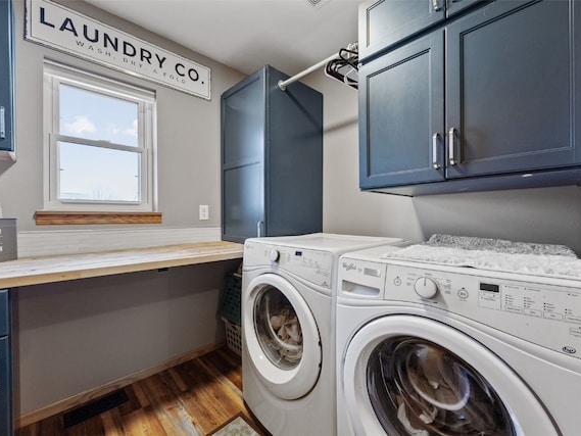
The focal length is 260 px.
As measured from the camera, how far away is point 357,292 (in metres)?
0.94

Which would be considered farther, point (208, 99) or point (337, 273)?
point (208, 99)

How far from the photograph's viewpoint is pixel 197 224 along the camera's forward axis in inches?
81.9

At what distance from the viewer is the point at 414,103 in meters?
1.13

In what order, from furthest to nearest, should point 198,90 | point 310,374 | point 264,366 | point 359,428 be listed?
point 198,90 → point 264,366 → point 310,374 → point 359,428

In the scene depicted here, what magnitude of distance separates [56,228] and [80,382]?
93 centimetres

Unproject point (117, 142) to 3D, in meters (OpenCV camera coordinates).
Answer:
(-1.20, -0.53, 1.81)

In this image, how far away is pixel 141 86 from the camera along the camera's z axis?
1818 millimetres

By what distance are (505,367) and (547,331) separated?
129mm

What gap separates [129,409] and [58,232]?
3.61 feet

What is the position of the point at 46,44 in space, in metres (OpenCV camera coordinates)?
(-1.36, -0.97, 1.47)

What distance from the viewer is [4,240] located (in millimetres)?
1236

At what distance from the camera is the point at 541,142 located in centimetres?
83

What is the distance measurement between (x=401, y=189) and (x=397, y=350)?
0.79 metres

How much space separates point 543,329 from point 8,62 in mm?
2097

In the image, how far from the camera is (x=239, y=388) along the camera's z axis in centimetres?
167

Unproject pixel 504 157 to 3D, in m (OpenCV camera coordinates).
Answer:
(0.78, -0.22, 0.91)

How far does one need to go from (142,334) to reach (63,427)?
1.78ft

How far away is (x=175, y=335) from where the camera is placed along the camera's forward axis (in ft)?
6.35

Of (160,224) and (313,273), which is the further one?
(160,224)

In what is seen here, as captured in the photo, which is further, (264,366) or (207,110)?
(207,110)

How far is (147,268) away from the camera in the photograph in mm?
1278

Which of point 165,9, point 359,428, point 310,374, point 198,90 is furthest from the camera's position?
point 198,90
